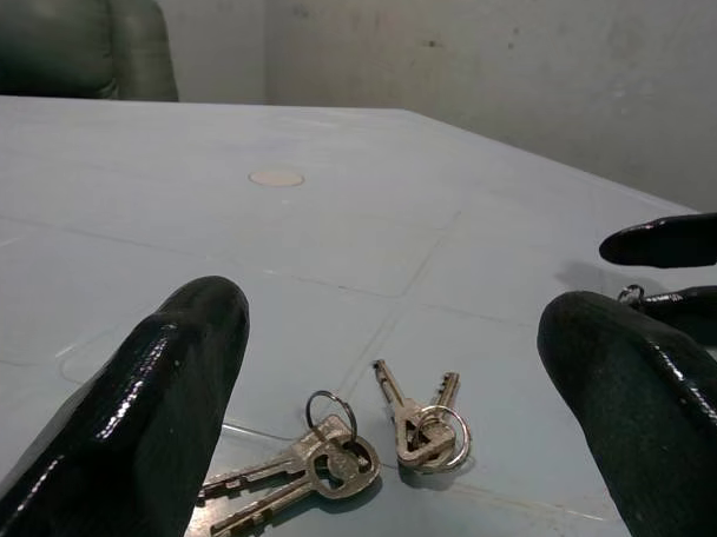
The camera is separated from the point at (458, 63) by 90 centimetres.
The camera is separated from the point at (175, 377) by 7 centimetres.
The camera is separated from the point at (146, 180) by 42 centimetres.
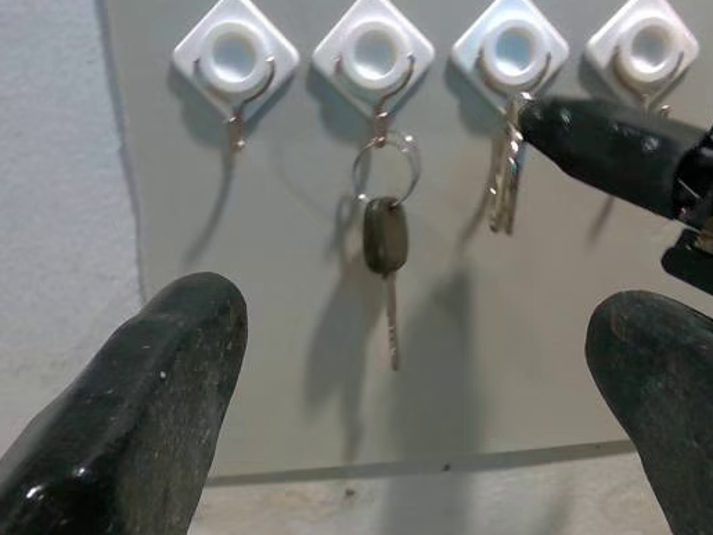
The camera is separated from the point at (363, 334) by 28 centimetres.
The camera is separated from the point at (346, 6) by 24 centimetres.
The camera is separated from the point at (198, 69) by 24 centimetres.
